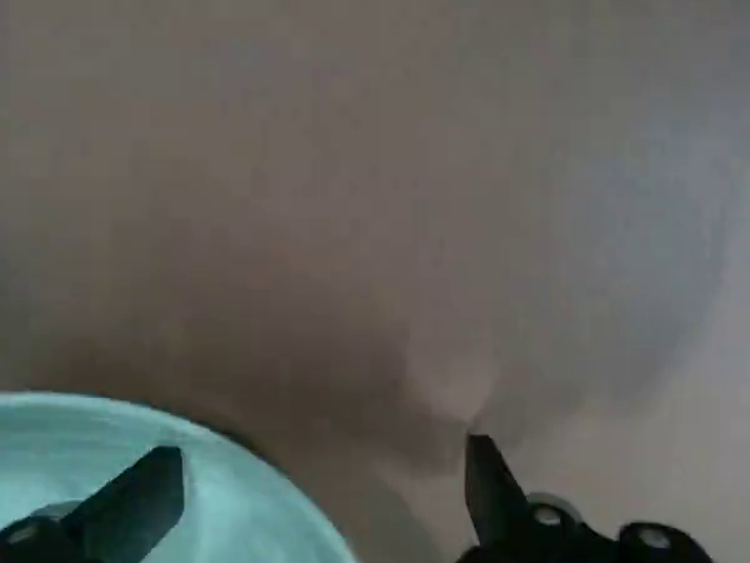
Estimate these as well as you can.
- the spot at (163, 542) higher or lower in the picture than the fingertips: lower
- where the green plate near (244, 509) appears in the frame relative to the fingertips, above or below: below
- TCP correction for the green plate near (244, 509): left: 1.0 inches / down: 0.7 inches
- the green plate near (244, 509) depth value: 5.8 inches
